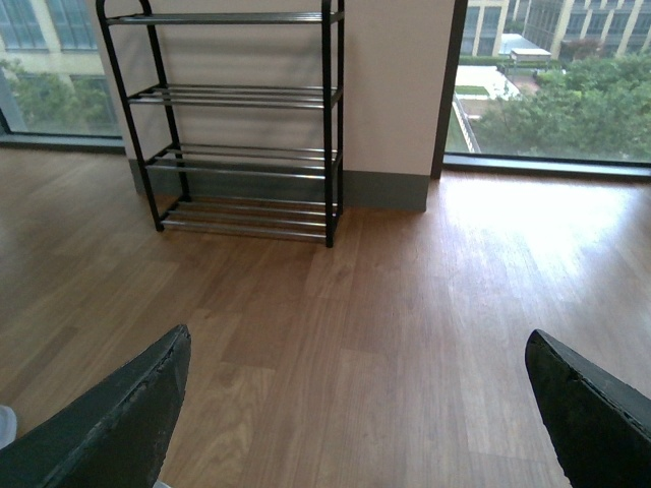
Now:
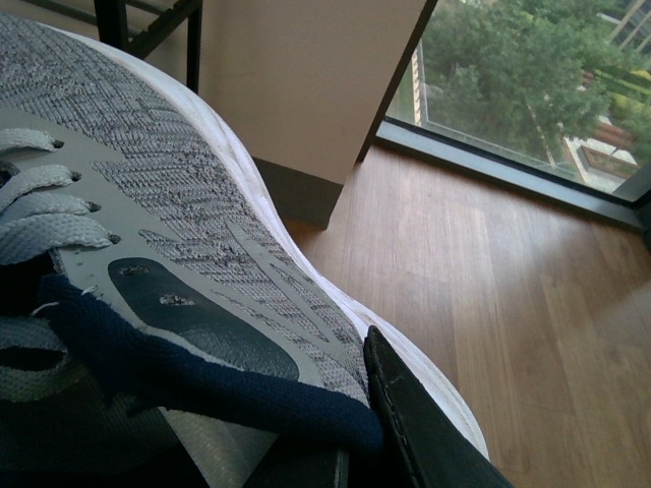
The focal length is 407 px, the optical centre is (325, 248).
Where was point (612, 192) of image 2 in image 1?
out of view
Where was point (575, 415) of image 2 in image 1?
out of view
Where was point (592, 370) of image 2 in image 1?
out of view
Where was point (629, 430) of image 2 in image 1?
out of view
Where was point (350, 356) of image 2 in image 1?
moved
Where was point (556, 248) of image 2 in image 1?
out of view
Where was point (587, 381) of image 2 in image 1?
out of view
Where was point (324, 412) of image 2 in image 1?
on the gripper
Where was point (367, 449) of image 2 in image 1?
on the gripper
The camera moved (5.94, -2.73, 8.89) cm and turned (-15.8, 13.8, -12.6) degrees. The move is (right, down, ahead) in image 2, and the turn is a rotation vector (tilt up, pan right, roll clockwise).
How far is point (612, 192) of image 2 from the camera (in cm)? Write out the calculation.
Match in image 1: out of view, so can't triangulate
Depth by eye: about 118.9 cm
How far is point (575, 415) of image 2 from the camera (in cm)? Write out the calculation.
Match in image 1: out of view, so can't triangulate
Depth by eye: about 70.9 cm
